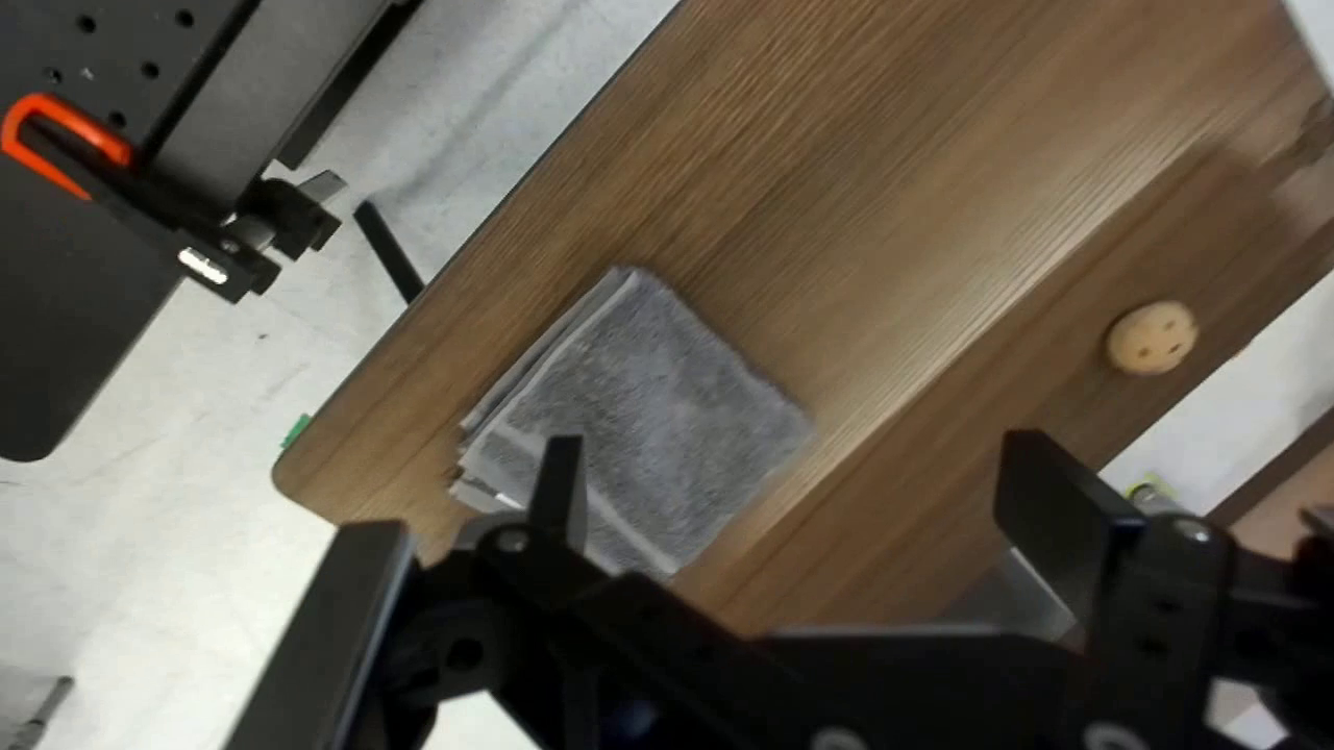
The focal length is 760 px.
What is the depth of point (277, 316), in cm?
110.2
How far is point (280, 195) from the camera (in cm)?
39.3
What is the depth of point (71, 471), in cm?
115.0
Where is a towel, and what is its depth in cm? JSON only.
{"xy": [627, 378], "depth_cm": 44.8}
